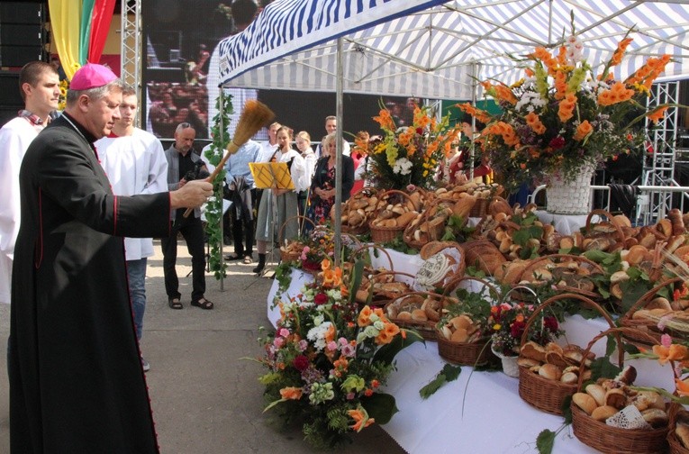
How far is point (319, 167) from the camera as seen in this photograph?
769cm

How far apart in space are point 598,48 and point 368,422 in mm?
5522

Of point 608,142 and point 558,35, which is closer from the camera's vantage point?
point 608,142

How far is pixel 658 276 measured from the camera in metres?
2.78

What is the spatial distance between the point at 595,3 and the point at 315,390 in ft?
16.3

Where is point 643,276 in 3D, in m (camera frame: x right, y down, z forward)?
(1.22, 0.20, 2.76)

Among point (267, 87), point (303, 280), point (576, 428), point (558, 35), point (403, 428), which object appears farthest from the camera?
point (267, 87)

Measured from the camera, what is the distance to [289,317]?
12.2 ft

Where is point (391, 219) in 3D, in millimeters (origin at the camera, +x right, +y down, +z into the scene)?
(346, -57, 5000)

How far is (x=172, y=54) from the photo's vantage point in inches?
464

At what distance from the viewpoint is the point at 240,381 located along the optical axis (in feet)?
15.1

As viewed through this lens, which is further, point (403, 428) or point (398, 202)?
point (398, 202)

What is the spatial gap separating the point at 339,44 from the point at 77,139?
176 cm

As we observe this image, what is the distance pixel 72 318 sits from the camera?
8.23 feet

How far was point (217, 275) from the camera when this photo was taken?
7348 mm

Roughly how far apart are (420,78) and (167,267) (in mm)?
4621

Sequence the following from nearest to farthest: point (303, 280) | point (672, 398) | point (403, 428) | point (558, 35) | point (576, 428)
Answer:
1. point (672, 398)
2. point (576, 428)
3. point (403, 428)
4. point (303, 280)
5. point (558, 35)

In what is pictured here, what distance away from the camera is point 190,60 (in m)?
11.8

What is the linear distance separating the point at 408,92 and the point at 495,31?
96.7 inches

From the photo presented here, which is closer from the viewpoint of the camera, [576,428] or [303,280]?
[576,428]

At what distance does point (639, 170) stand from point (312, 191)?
591 cm

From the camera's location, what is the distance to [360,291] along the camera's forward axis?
3852mm

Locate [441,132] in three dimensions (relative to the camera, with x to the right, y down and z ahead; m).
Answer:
(0.87, -0.84, 6.06)
